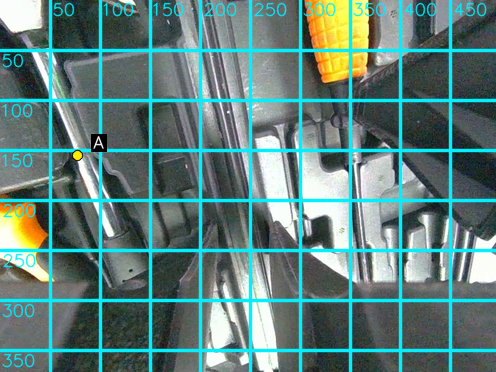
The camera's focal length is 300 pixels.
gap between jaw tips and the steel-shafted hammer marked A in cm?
8 centimetres
